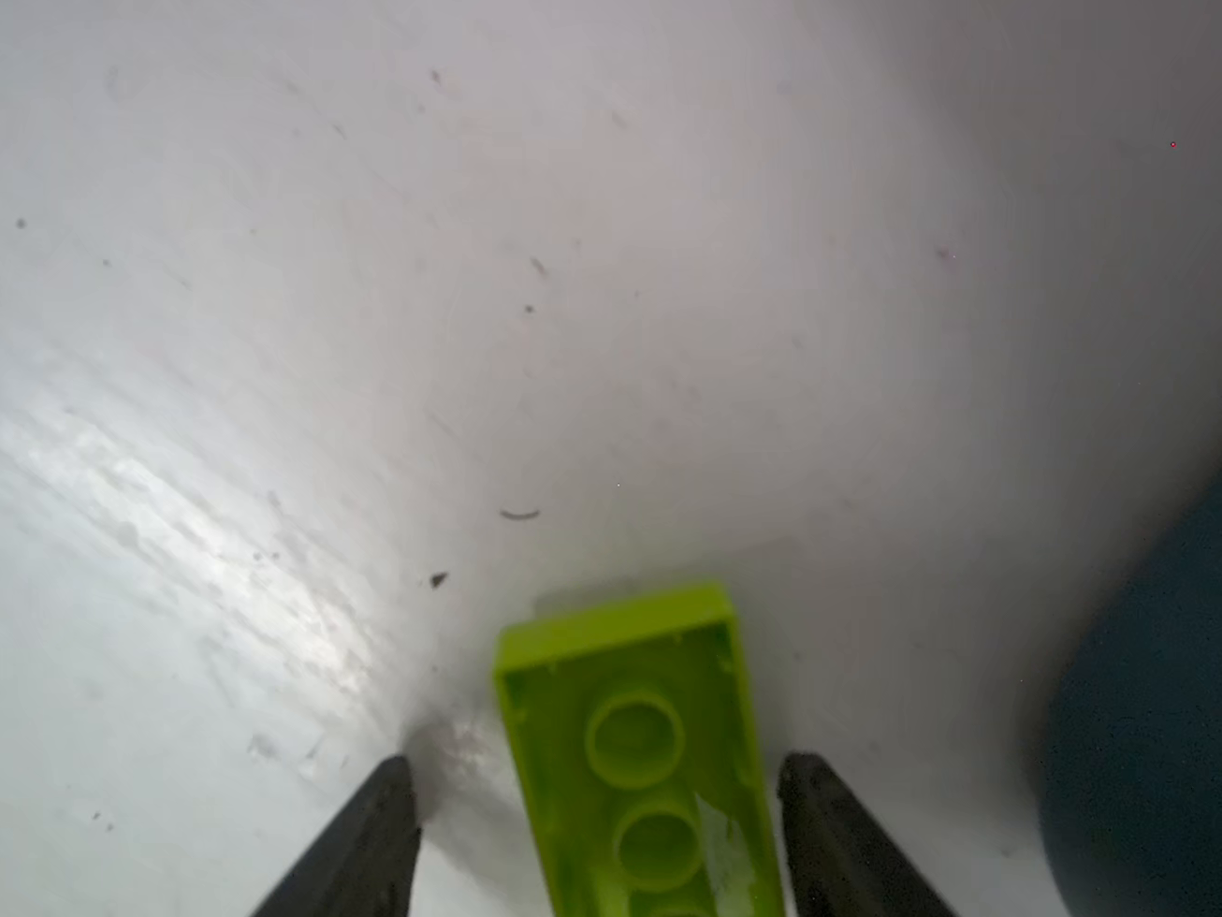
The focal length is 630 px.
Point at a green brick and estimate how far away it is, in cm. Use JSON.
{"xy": [642, 793], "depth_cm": 8.8}
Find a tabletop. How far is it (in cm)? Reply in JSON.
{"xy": [170, 308], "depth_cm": 7.9}
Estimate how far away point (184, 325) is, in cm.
8.0
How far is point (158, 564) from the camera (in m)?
0.086
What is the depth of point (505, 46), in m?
0.075
